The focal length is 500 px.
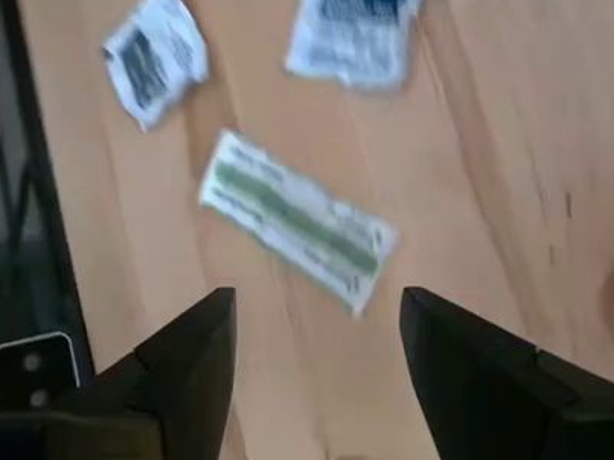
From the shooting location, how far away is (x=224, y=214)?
0.215 metres

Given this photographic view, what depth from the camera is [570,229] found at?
0.492ft

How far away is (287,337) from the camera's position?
20.2cm

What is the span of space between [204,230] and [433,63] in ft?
0.385

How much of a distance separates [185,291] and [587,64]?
0.178 meters

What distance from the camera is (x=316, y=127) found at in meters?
0.190

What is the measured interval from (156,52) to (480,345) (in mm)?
203

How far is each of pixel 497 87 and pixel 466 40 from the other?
0.019 metres

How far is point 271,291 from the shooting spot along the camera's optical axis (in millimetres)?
204

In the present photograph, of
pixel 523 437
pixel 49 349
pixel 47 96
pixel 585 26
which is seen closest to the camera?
pixel 523 437

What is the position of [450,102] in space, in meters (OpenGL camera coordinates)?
(0.047, 0.042, -0.165)

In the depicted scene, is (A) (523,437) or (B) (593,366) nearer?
(A) (523,437)

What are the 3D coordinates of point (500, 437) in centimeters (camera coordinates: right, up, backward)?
(2.7, -2.9, -7.0)

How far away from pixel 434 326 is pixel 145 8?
0.675ft

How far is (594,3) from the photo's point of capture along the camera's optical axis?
0.471 ft

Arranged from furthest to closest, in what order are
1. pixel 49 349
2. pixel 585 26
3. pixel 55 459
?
pixel 49 349
pixel 585 26
pixel 55 459

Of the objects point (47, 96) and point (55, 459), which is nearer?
point (55, 459)

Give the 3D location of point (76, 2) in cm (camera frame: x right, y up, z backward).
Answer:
(-12.5, 12.4, -25.9)

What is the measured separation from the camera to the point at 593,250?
14.7cm

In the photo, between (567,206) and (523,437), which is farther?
(567,206)

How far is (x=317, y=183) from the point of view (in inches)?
7.51

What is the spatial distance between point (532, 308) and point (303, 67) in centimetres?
11.6

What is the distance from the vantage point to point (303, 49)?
18.9 centimetres
